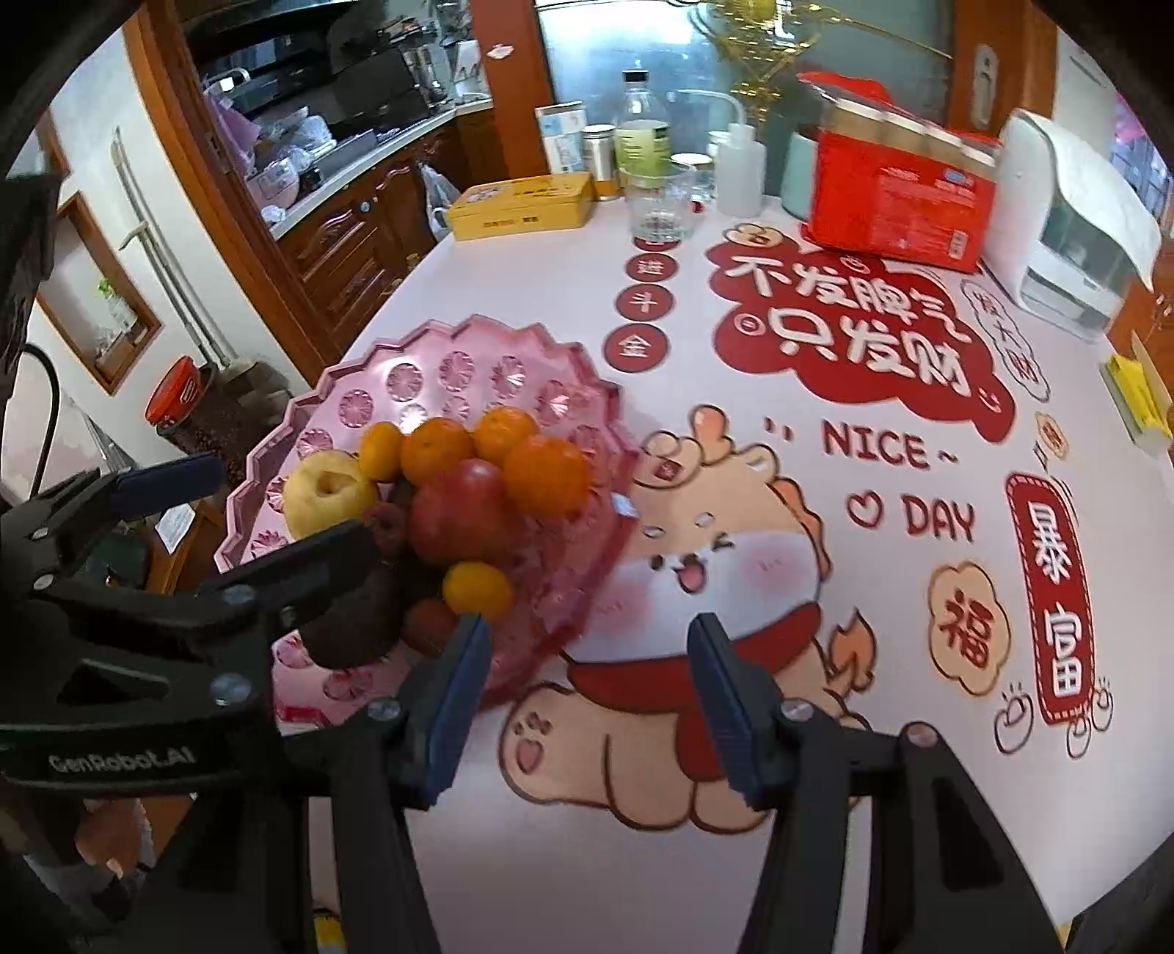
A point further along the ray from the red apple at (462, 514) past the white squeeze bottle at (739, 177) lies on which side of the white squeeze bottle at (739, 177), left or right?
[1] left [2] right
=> 2
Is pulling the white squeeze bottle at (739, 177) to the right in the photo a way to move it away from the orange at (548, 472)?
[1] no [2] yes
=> 2
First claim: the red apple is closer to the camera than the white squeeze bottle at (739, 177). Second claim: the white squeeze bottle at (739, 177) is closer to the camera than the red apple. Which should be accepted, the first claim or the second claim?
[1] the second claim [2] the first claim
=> 2
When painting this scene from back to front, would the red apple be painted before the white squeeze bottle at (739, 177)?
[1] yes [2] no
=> 2
